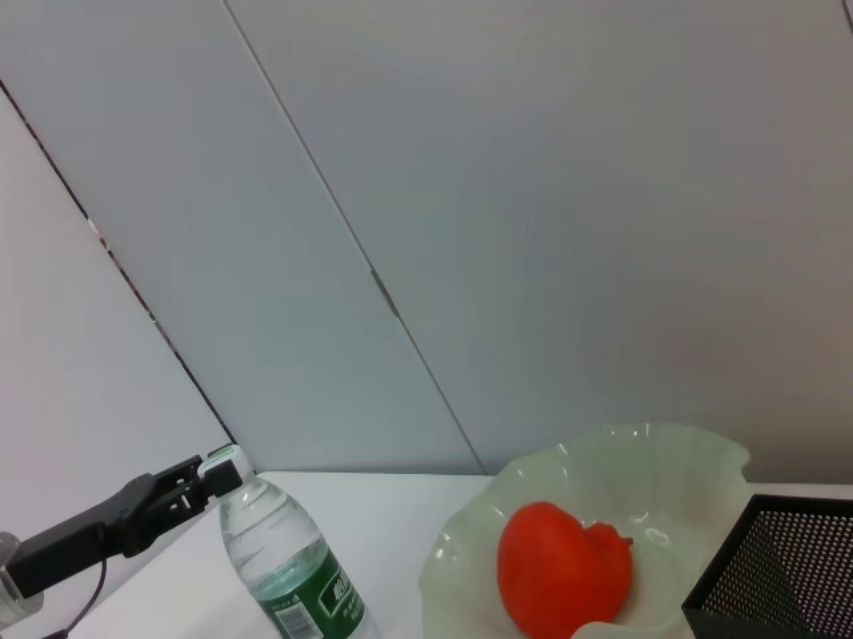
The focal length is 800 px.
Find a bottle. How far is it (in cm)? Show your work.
Position in the image: (288, 566)
Edge pixels: (242, 578), (317, 528)
Apparent size = sqrt((317 - 242)^2 + (578 - 528)^2) = 90 px
Actual size: about 5.8 cm
Distance = focal length * actual size / apparent size = 800 * 5.8 / 90 = 51.6 cm
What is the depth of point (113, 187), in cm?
85.7
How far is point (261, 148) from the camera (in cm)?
68.5
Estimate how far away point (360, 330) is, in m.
0.741
